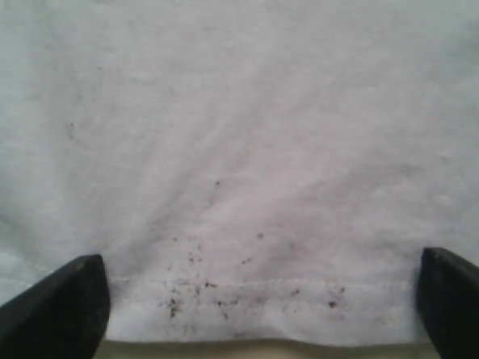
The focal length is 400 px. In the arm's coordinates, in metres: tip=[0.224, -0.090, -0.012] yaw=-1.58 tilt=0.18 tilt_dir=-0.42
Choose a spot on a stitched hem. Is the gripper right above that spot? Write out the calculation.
Stitched hem: at (266, 310)
Going straight down, the gripper lands at: (262, 280)
Offset right in the image ≈ 0.000 m
Offset up in the image ≈ -0.009 m
Image right, in the arm's axes = (cos(yaw), sin(yaw)) = (cos(-1.58), sin(-1.58)) = (-0.009, -1.000)
Image up, in the arm's axes = (-sin(yaw), cos(yaw)) = (1.000, -0.009)
Move = offset right · image right + offset up · image up = 0.000 · (-0.009, -1.000) + (-0.009) · (1.000, -0.009) = (-0.009, 0.000) m
Target = tip + move = (0.224, -0.090) + (-0.009, 0.000) = (0.215, -0.090) m
Distance to move = √((-0.009)² + 0.000²) = 0.009 m
Lined up (within 0.02 m)? 0.009 < 0.02, so yes
